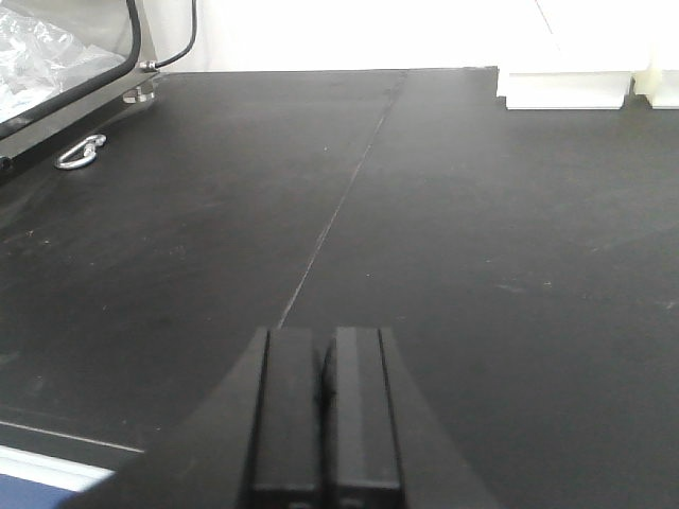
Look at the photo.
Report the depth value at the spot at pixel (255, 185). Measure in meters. 0.551
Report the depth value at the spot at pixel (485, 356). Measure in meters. 0.309
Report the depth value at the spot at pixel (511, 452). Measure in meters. 0.255
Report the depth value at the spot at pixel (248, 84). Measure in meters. 0.911
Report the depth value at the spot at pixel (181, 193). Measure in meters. 0.551
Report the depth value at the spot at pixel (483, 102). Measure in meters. 0.700
